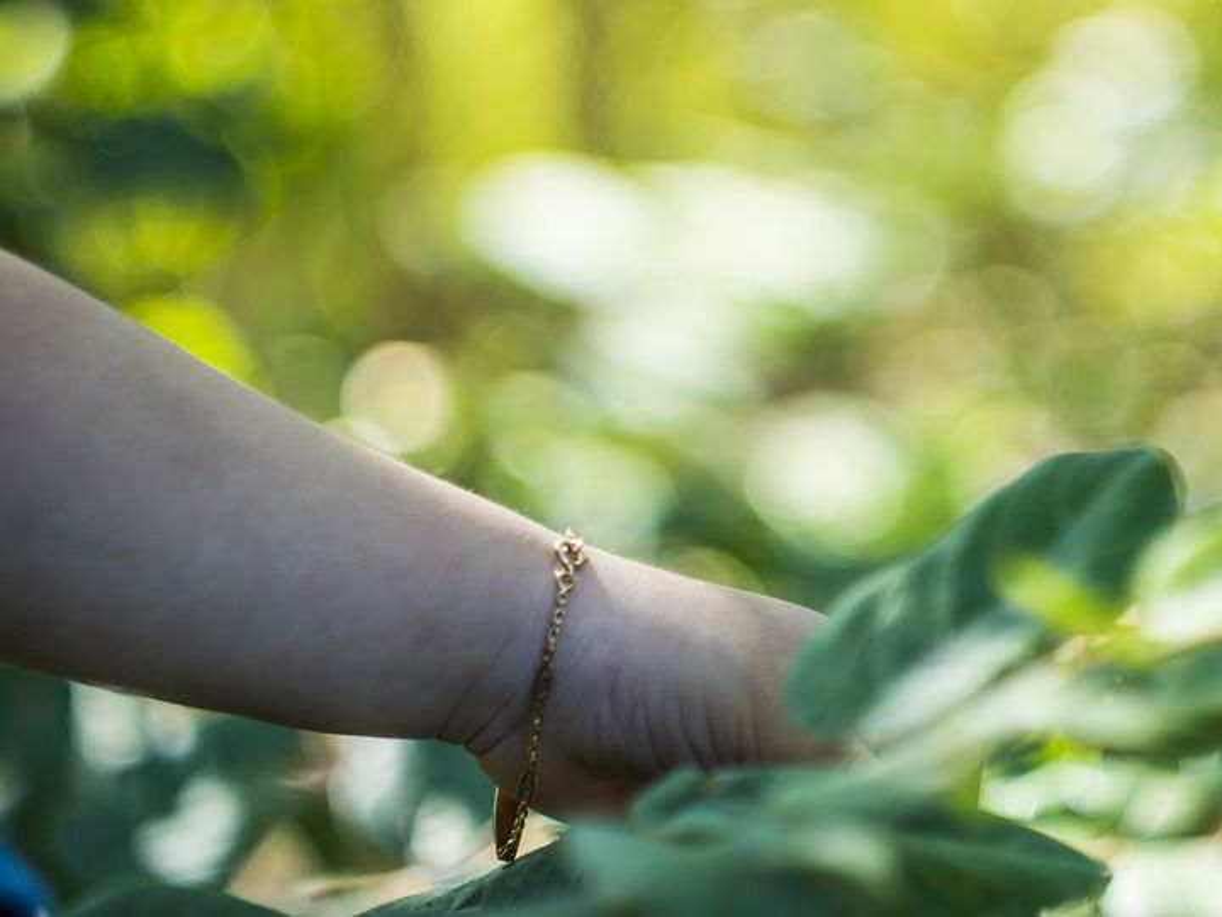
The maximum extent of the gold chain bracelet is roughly 61 millimeters.
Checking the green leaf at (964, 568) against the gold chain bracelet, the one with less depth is the green leaf.
